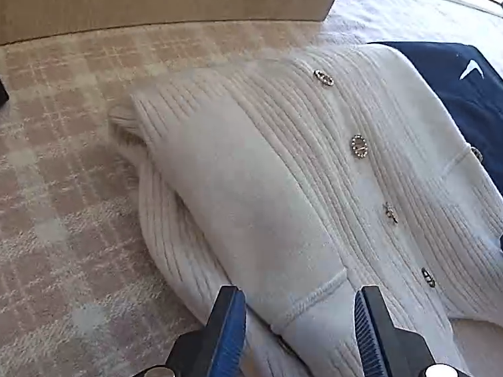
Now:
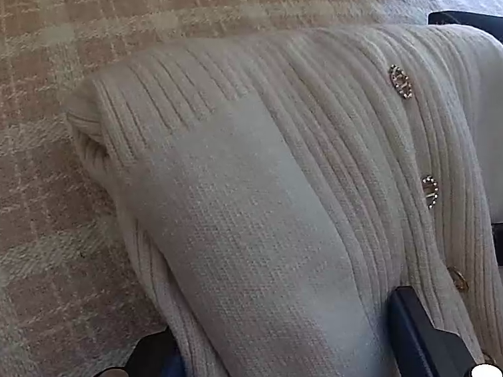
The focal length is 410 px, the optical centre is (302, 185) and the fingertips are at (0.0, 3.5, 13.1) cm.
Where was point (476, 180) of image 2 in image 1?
[405, 159]
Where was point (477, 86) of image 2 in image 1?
[387, 82]
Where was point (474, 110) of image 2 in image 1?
[387, 99]
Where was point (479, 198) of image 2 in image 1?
[417, 181]
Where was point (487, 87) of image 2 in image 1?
[395, 83]
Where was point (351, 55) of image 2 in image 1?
[287, 67]
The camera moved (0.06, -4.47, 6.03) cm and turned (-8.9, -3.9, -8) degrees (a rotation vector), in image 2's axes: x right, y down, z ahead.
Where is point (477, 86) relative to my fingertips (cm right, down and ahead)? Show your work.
Same point in image 1: (387, 82)
Lens distortion: large, but it mostly cancels out here
Without the rotation = (387, 82) rotated by (8.9, 3.9, 8) degrees = (441, 25)
Shift in y = 25 − 86 = -61 px
Pixels from centre = 25 − 185 = -160 px
Depth = (focal length × move down − pixels from centre × move ahead) / shift = (410 × (-4.47) − (-160) × 6.03) / (-61) = (-1832.7 − (-964.8)) / (-61) = -867.9 / (-61) = 14.2 cm
Right of the camera ≈ 6.6 cm
Down from the camera ≈ -3.8 cm
From the fingertips = (right, down, depth) − fingertips = (6.6, -3.8, 14.2) − (0.0, 3.5, 13.1) = (6.6, -7.3, 1.1) cm
Between the fingers? no
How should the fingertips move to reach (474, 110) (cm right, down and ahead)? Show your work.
Same point in image 1: (387, 99)
Lens distortion: large, but it mostly cancels out here
Without the rotation = (387, 99) rotated by (8.9, 3.9, 8) degrees = (438, 43)
Shift in y = 43 − 110 = -67 px
Pixels from centre = 43 − 185 = -142 px
Depth = (focal length × move down − pixels from centre × move ahead) / shift = (410 × (-4.47) − (-142) × 6.03) / (-67) = (-1832.7 − (-856.26)) / (-67) = -976.44 / (-67) = 14.6 cm
Right of the camera ≈ 6.6 cm
Down from the camera ≈ -2.9 cm
From the fingertips = (right, down, depth) − fingertips = (6.6, -2.9, 14.6) − (0.0, 3.5, 13.1) = (6.6, -6.4, 1.5) cm
Between the fingers? no
